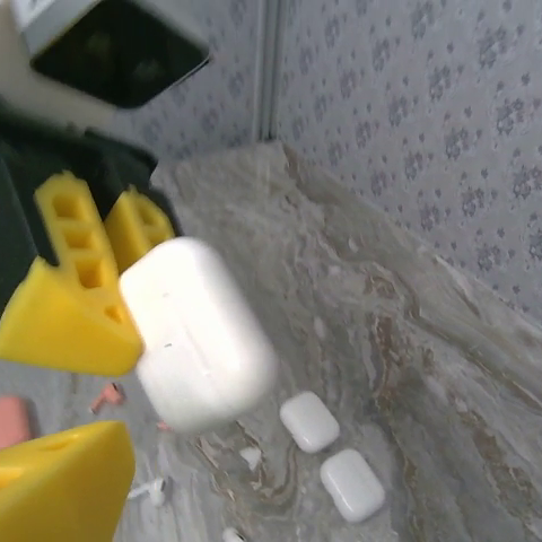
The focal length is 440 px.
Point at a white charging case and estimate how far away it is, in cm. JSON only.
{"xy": [208, 364], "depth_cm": 12.6}
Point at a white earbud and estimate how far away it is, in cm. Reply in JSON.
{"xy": [156, 488], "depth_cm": 36.9}
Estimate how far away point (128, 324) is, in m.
0.132
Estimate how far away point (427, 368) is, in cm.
52.5
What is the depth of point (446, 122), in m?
0.631
